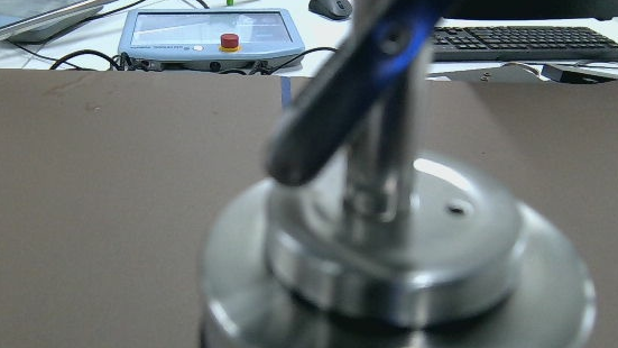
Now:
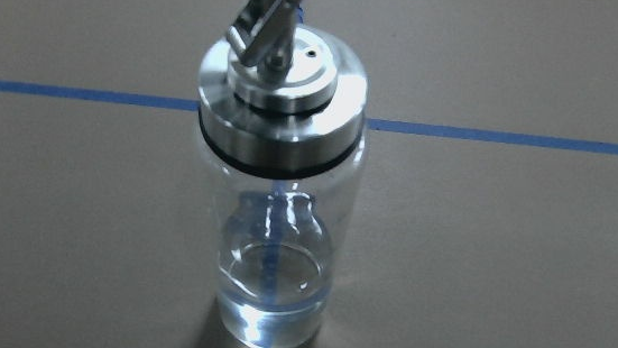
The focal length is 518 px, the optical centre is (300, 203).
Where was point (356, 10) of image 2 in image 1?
hidden
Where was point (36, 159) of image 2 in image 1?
out of view
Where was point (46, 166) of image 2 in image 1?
out of view
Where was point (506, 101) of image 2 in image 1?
[616, 334]
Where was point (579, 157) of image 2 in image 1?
out of view
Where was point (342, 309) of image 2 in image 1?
out of view
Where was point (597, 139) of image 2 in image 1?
out of view
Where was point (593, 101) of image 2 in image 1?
out of view
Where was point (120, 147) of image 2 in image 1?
out of view
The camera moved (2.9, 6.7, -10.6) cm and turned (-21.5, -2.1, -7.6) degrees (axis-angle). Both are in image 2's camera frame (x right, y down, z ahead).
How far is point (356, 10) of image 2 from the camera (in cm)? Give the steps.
In image 1: hidden, so can't triangulate
Depth ≈ 45.0 cm
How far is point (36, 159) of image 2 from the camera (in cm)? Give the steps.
In image 1: out of view, so can't triangulate
Depth ≈ 33.5 cm
